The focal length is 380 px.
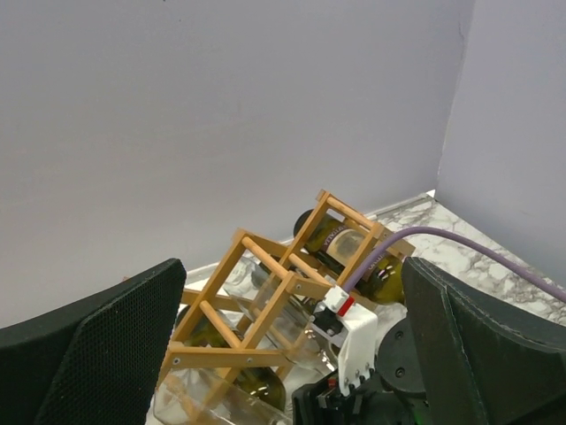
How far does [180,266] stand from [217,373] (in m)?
0.359

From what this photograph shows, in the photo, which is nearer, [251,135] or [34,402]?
[34,402]

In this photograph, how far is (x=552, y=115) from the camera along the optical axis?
27.36 inches

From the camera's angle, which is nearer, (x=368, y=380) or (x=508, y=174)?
(x=368, y=380)

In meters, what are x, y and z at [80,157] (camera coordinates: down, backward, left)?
(-0.084, -0.606, 0.308)

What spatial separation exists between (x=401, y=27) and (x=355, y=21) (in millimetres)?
109

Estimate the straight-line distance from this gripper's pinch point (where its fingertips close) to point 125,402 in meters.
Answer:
0.071

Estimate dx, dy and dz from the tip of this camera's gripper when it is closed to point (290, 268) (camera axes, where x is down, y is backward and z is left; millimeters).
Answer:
(67, -451, -9)

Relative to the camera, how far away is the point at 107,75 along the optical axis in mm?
564

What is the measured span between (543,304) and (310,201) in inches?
19.81

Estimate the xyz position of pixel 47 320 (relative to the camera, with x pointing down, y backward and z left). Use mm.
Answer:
(25, -91, 54)

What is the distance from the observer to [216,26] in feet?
1.933

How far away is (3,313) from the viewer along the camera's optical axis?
684 mm

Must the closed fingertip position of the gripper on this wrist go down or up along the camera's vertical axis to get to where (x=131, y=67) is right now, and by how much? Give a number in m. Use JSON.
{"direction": "up", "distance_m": 0.230}

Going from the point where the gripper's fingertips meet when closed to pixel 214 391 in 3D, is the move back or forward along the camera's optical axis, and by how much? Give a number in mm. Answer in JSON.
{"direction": "forward", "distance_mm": 305}

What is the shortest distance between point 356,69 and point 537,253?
0.555m

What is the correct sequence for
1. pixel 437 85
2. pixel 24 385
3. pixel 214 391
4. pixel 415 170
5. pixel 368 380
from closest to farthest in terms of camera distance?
pixel 24 385 < pixel 368 380 < pixel 214 391 < pixel 437 85 < pixel 415 170

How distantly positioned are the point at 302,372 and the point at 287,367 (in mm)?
98

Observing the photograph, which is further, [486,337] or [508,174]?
[508,174]

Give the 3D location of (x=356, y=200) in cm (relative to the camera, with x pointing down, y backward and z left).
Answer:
(-2.9, -92.2, -18.0)

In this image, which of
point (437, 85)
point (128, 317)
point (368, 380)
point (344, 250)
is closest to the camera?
point (128, 317)

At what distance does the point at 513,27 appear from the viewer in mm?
719

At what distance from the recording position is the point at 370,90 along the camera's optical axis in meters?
0.774

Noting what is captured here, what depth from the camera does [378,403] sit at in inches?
11.38

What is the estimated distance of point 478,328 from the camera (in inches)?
3.24

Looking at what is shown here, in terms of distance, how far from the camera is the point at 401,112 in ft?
2.753

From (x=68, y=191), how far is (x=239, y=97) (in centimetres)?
31.2
